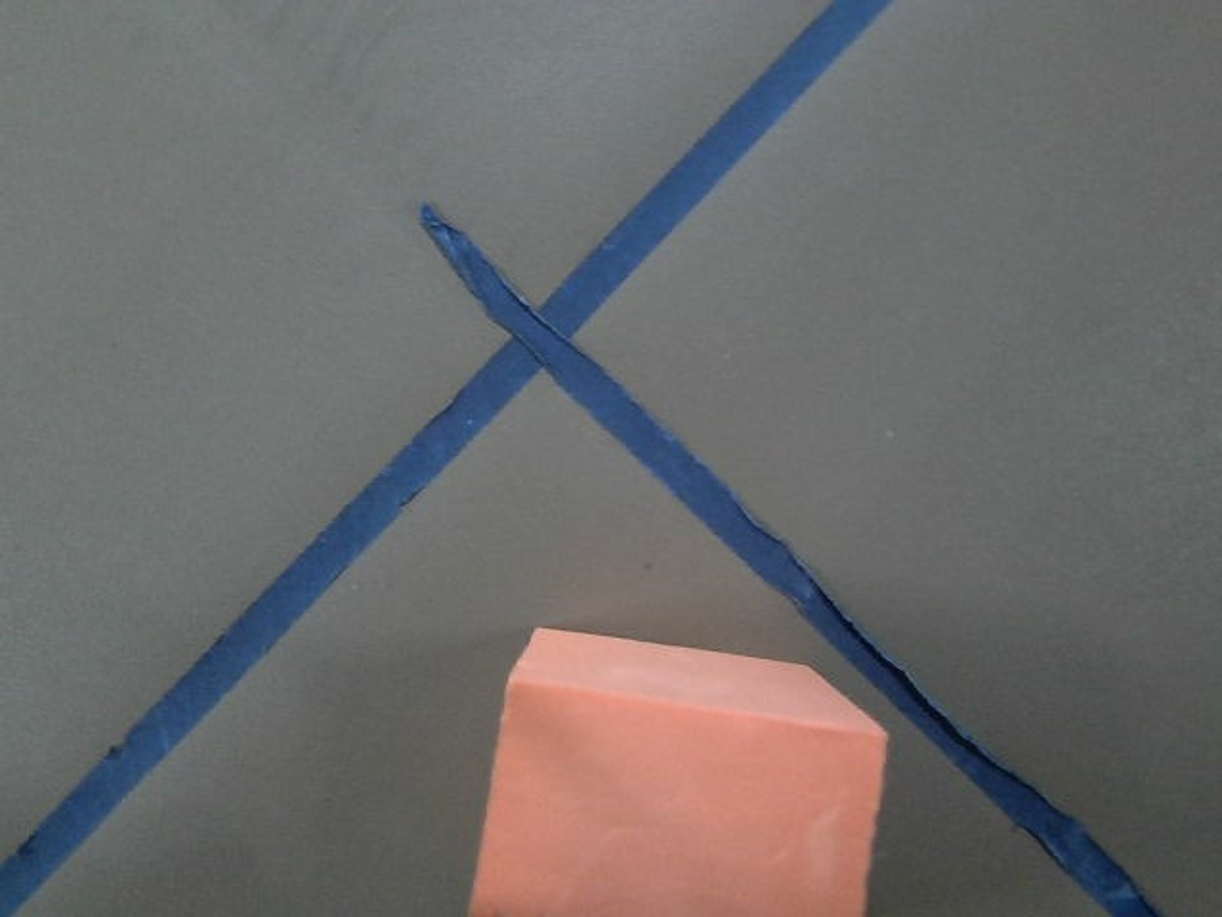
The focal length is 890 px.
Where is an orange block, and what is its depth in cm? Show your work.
Location: (673, 782)
Edges: (493, 770), (873, 823)
Size in pixels = √((873 − 493)² + (823 − 770)²) = 384 px
Physical size ≈ 5.9 cm
Distance from the camera = focal length × physical size ÷ size in pixels = 890 × 5.9 ÷ 384 = 13.7 cm
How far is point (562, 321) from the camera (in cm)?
20.2
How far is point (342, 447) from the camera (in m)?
0.20
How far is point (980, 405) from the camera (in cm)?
20.0
